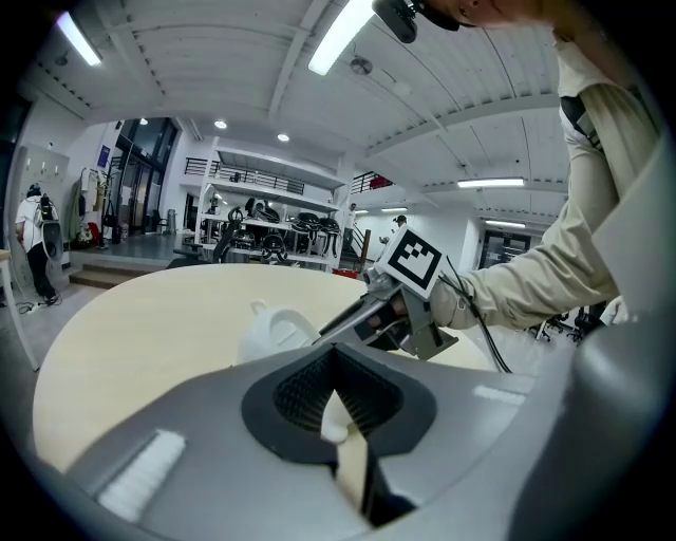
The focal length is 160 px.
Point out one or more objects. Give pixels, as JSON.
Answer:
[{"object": "jug", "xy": [274, 330]}]

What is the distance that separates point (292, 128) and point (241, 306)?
121.04 inches

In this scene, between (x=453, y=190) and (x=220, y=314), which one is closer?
(x=220, y=314)

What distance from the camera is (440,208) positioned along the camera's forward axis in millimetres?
4215

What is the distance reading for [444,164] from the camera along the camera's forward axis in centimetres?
248.0

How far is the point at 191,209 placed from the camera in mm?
4365

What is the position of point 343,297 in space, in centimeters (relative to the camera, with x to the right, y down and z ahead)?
(2.8, 10.6, 58.8)

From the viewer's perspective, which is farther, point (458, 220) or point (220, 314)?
point (458, 220)

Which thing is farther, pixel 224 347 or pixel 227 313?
pixel 227 313

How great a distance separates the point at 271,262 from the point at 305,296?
1.62 metres

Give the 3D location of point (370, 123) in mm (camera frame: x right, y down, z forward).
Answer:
(540, -2318, 1977)

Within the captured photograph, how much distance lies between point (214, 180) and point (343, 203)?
1.86 metres

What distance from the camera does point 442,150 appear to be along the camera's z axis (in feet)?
6.91

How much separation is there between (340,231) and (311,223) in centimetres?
55.5

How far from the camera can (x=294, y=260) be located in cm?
227.3

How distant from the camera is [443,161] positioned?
2.38m

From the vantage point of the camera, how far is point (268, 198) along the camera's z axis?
7.226ft

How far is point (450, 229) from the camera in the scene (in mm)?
4070
